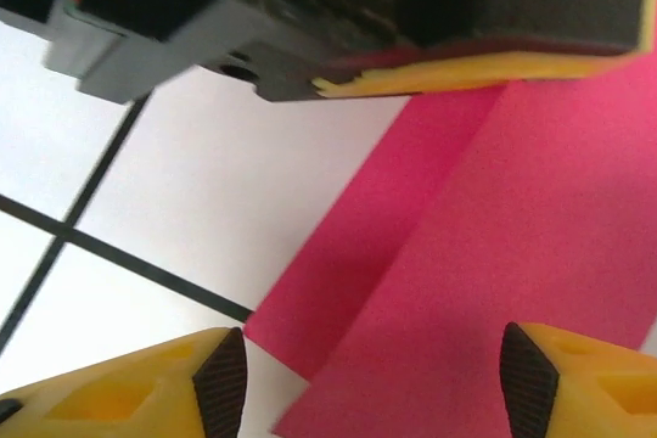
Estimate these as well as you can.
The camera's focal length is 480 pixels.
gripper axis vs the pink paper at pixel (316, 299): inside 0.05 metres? yes
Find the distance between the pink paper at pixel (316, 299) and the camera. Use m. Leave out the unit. 0.13
